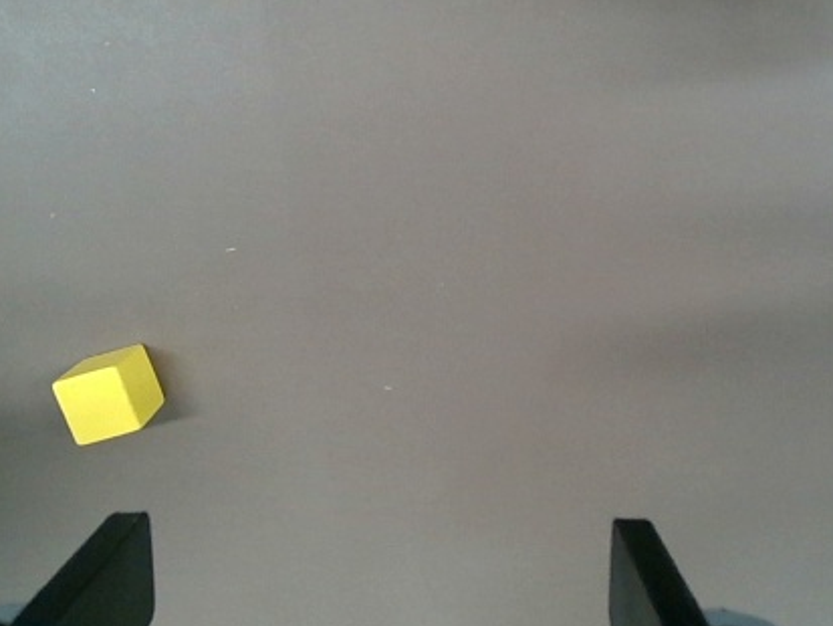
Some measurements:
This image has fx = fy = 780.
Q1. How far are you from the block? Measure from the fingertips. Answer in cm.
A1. 42.2

